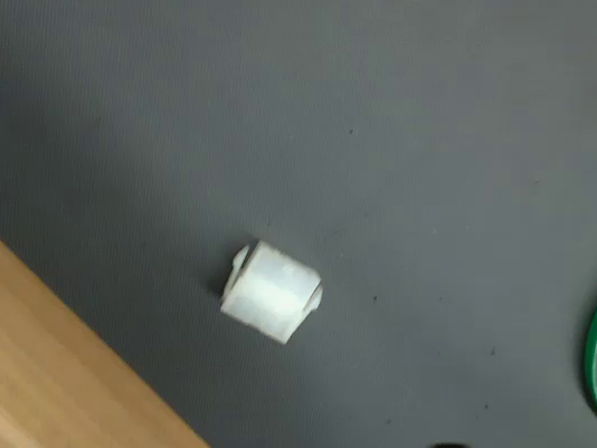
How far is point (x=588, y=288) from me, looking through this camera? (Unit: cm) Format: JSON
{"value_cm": 23.8}

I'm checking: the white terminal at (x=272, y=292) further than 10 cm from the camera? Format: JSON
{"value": true}

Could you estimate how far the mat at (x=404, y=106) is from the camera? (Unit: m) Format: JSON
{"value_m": 0.219}

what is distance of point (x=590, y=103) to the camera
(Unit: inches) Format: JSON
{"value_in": 8.8}

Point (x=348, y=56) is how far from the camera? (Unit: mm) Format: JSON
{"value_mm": 214}

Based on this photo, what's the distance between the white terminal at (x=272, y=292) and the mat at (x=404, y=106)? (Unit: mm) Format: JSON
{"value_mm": 73}

